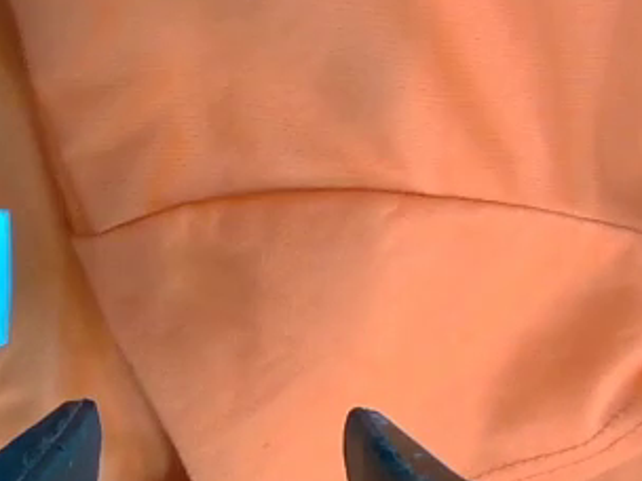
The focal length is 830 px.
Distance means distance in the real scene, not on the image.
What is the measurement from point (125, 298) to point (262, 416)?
4.2 cm

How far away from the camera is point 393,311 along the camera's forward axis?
0.631ft

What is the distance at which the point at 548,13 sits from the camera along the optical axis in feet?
0.657

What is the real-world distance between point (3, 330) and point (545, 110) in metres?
0.136

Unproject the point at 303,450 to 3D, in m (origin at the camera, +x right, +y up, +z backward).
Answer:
(-0.004, -0.049, -0.190)

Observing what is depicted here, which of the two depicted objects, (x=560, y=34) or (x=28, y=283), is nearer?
(x=28, y=283)

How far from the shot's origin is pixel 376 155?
0.589 feet

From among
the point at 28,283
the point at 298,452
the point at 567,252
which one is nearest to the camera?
the point at 28,283

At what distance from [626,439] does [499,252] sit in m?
0.086

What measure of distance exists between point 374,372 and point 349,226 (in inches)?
1.54

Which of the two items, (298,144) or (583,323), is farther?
(583,323)

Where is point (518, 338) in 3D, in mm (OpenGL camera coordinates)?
(52, -27, -225)

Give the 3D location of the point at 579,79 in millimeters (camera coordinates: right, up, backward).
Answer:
(63, 39, -214)

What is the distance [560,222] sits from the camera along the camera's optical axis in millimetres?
217

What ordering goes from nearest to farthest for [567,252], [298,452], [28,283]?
[28,283] < [298,452] < [567,252]

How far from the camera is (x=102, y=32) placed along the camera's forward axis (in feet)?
0.467

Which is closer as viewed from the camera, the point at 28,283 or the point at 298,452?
the point at 28,283

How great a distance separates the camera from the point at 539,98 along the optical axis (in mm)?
204

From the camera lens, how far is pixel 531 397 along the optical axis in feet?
0.765

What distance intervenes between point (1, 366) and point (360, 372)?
0.268 ft

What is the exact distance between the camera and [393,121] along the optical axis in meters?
0.179

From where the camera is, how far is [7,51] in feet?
0.466
